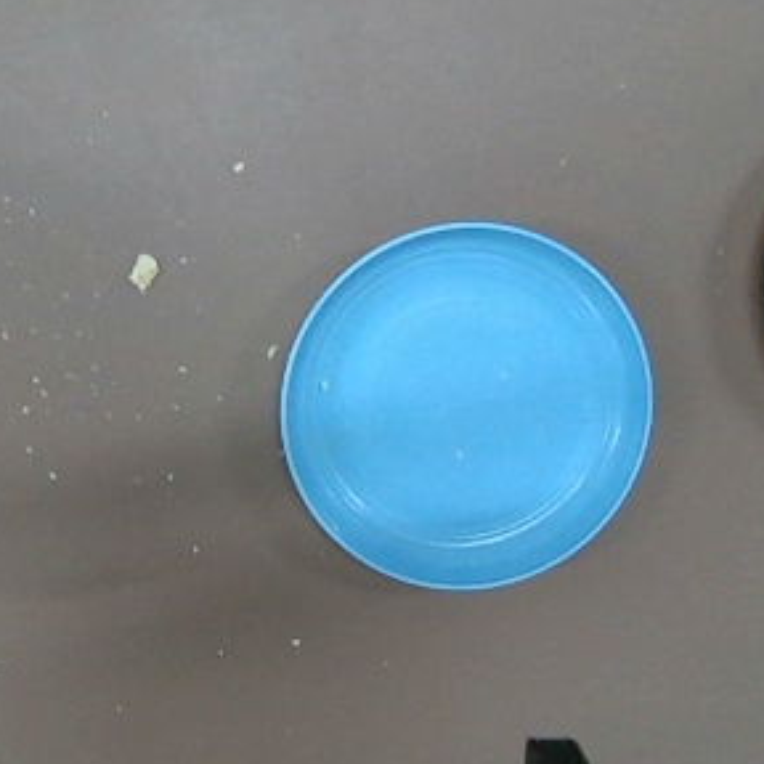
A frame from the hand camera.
Am I right that the blue plate is wider than 0.1 m? True or false?
Answer: True.
